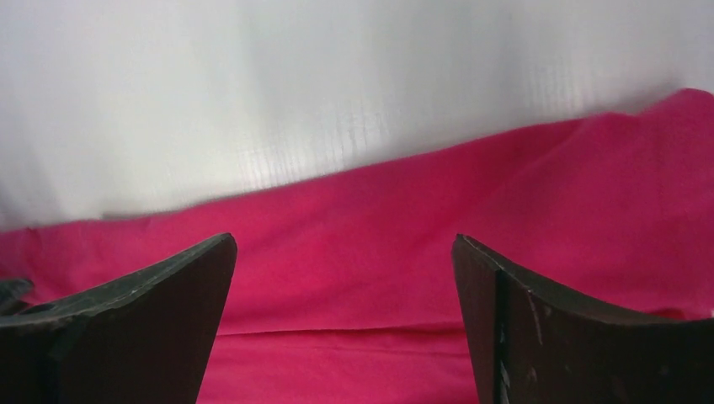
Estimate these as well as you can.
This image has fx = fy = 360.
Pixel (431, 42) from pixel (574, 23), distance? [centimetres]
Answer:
About 5.9 cm.
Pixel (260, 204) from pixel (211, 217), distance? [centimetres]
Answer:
About 4.1 cm.
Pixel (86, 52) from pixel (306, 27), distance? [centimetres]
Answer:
About 17.2 cm.
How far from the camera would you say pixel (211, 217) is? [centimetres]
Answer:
About 24.4 cm.
